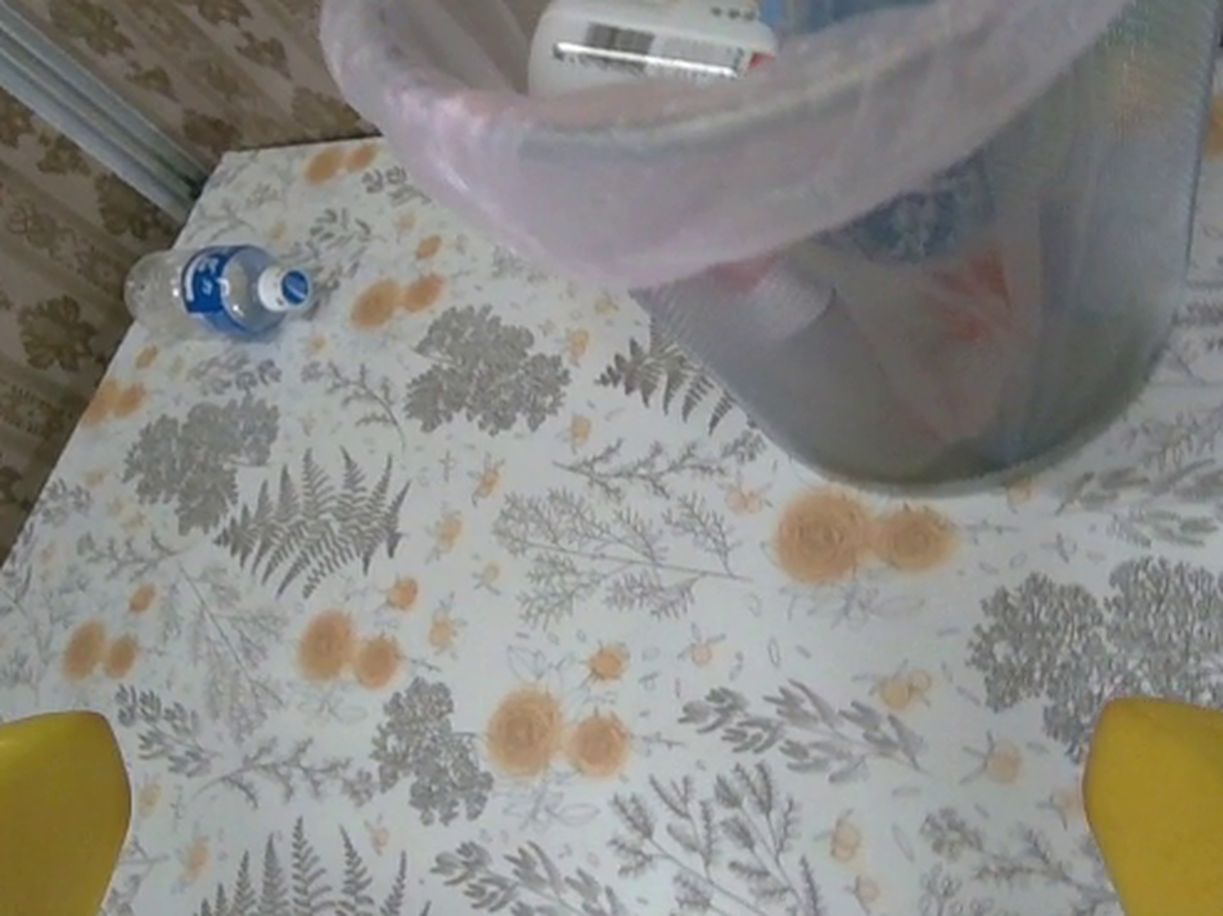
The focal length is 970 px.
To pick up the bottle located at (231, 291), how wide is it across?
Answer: ~2.4 in
